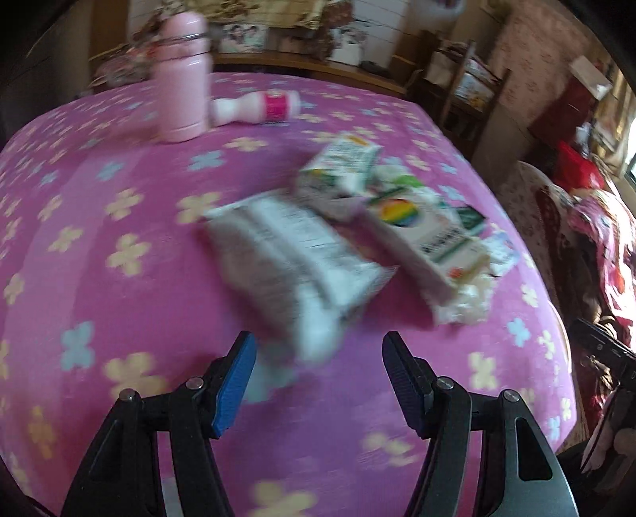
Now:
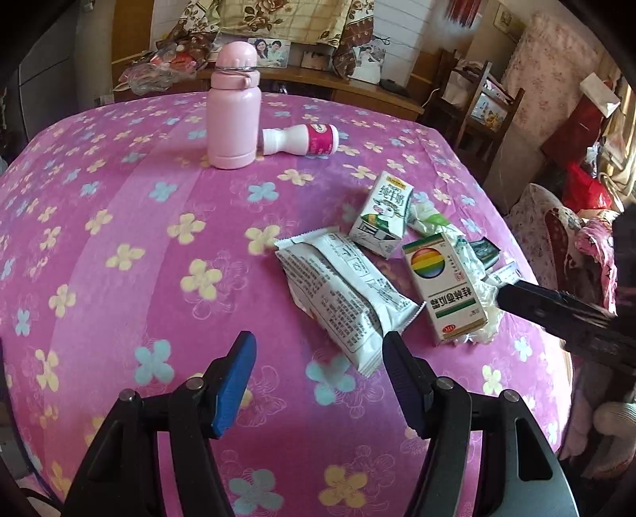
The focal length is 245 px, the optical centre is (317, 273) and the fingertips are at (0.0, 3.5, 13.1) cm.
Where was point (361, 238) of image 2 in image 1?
[309, 199]
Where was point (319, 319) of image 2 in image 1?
[251, 294]
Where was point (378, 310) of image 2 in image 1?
[324, 278]
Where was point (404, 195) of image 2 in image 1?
[364, 152]
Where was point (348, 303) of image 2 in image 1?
[282, 273]
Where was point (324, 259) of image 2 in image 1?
[258, 223]
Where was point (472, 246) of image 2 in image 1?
[454, 212]
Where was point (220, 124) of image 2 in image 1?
[165, 96]
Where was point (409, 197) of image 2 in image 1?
[374, 158]
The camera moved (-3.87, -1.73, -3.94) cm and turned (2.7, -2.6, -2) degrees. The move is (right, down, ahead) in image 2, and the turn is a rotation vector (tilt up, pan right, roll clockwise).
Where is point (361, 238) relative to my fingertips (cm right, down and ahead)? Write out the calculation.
Same point in image 1: (309, 199)
Lens distortion: small
Without the rotation = (309, 199) rotated by (-2.7, 2.6, 2) degrees = (323, 211)
Parallax in x = 323 - 361 = -38 px
Pixels from centre = 323 - 317 = 6 px
Depth = (focal length * move right - pixels from centre * move ahead) / parallax = (245 * (-3.87) - 6 * (-3.94)) / (-38) = (-948.15 - (-23.64)) / (-38) = -924.51 / (-38) = 24.3 cm
Right of the camera ≈ 4.5 cm
Down from the camera ≈ -3.6 cm
From the fingertips = (right, down, depth) - fingertips = (4.5, -3.6, 24.3) - (0.0, 3.5, 13.1) = (4.5, -7.1, 11.2) cm
Between the fingers? no
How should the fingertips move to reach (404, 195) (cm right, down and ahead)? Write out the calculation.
Same point in image 1: (364, 152)
Lens distortion: too large to triangulate
Depth ≈ 26.3 cm
Right of the camera ≈ 10.1 cm
Down from the camera ≈ -9.1 cm
From the fingertips = (right, down, depth) - fingertips = (10.1, -9.1, 26.3) - (0.0, 3.5, 13.1) = (10.1, -12.6, 13.2) cm
Between the fingers? no
